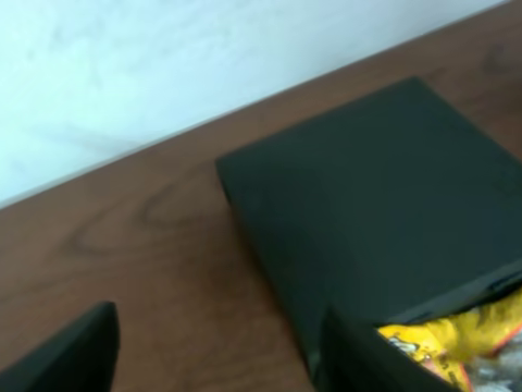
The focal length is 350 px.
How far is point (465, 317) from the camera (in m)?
0.24
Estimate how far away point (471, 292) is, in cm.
21.8
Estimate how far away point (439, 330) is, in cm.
22.9
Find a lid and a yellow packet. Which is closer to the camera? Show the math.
Lid: pixel (388, 185), depth ≈ 26.6 cm
Yellow packet: pixel (475, 331), depth ≈ 23.3 cm
Depths: 23.3 < 26.6
Answer: yellow packet
